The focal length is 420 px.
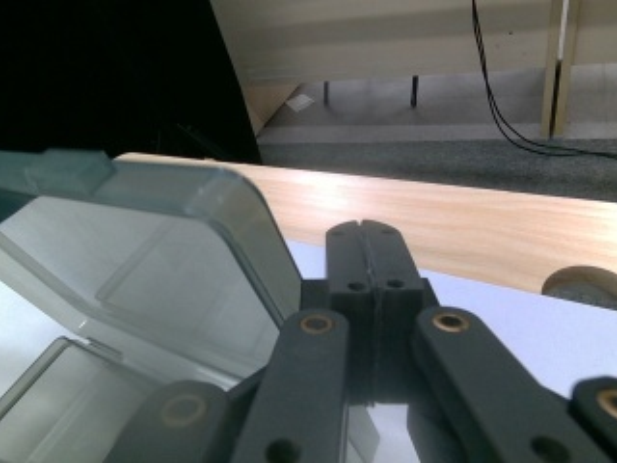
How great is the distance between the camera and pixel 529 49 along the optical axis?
1.153 meters

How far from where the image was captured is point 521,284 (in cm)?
25.6

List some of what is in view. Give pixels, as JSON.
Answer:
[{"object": "translucent lid", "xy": [147, 261]}]

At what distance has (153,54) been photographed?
103.5 cm

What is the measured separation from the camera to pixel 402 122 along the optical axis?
1652mm

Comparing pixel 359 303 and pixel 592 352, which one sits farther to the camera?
pixel 592 352

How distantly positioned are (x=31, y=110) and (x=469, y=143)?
4.129 feet

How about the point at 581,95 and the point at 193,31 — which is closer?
the point at 193,31

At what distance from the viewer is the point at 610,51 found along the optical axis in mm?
1086

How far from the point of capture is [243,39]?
148.9cm

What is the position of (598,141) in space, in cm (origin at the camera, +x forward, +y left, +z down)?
(125.4, -89.7, -27.7)

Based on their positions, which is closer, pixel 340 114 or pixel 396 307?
pixel 396 307

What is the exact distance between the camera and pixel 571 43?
3.616 ft

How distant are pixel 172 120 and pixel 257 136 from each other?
0.799 meters

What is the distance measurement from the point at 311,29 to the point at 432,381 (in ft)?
4.803

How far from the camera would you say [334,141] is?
1.702 m

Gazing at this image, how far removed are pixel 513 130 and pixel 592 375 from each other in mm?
1403

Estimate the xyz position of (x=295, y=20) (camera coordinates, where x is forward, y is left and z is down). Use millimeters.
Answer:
(1358, 40, -686)
